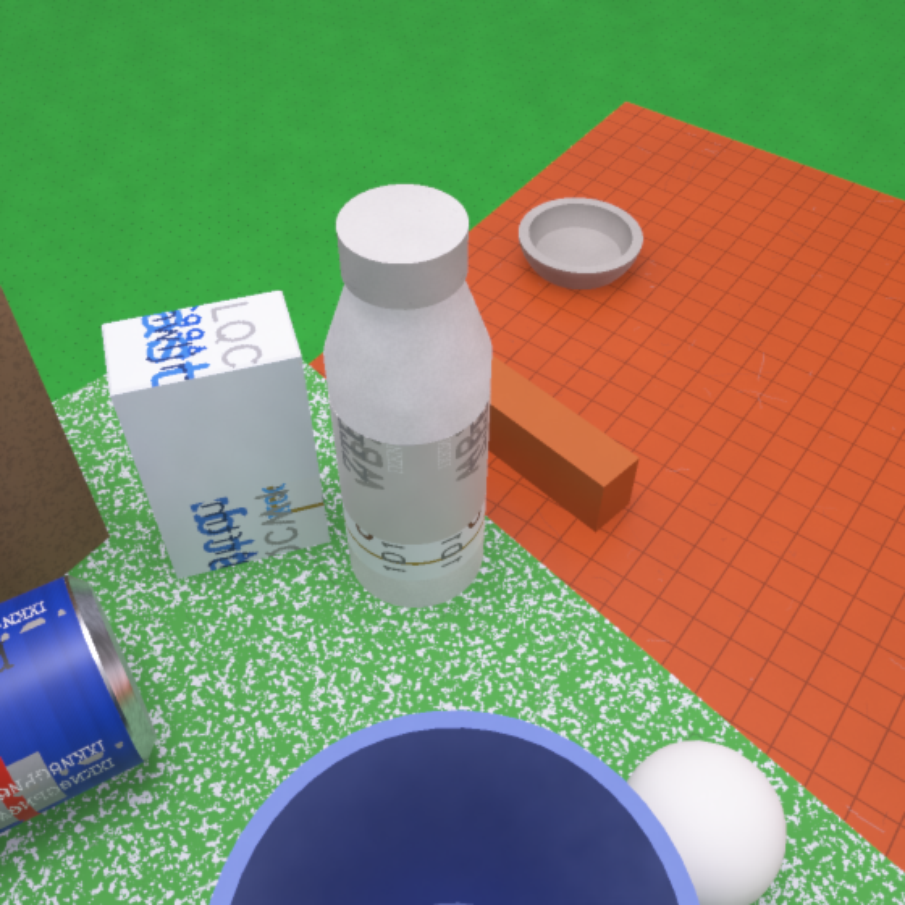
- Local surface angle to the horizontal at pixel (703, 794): 9 degrees
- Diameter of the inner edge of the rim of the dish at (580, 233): 1.7 in
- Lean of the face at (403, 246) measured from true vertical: 90 degrees
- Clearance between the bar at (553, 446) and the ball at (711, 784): 3.3 in
